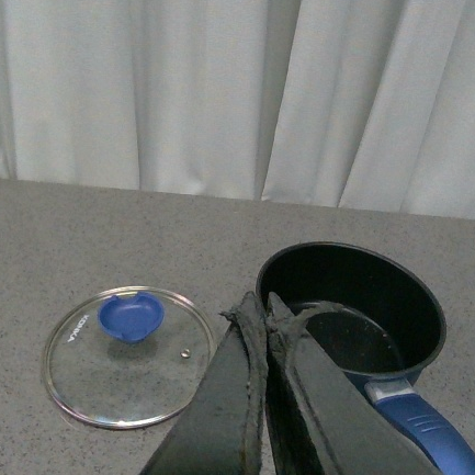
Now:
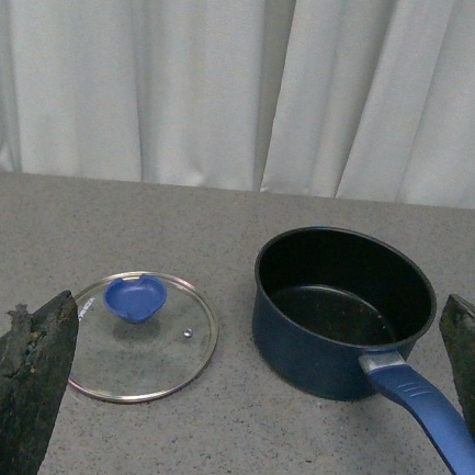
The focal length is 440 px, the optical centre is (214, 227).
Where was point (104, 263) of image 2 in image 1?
[100, 277]
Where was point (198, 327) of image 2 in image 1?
[196, 346]
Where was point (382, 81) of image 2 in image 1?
[388, 89]
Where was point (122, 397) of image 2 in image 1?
[116, 423]
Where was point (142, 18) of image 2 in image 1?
[140, 22]
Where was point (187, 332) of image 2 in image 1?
[184, 353]
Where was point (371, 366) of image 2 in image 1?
[378, 395]
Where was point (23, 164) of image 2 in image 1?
[18, 170]
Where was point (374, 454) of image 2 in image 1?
out of view
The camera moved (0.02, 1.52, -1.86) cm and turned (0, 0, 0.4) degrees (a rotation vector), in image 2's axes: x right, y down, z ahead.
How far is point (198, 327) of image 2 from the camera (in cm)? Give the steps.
Match in image 1: (196, 346)
Lens distortion: small
Without the rotation = (196, 346) rotated by (0, 0, -0.4) degrees = (197, 346)
Parallax in y = 346 - 327 = 19 px
Pixels from centre = 346 - 227 = 119 px
Depth = (focal length × move down - pixels from centre × move ahead) / parallax = (440 × 1.52 - 119 × (-1.86)) / 19 = (668.8 - (-221.34)) / 19 = 890.14 / 19 = 46.8 cm
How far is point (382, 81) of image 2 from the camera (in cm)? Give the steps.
Match in image 1: (388, 89)
Lens distortion: small
Without the rotation = (388, 89) rotated by (0, 0, -0.4) degrees = (387, 88)
Parallax in y = 88 - 81 = 7 px, too small to triangulate
Depth ≈ 60.0 cm
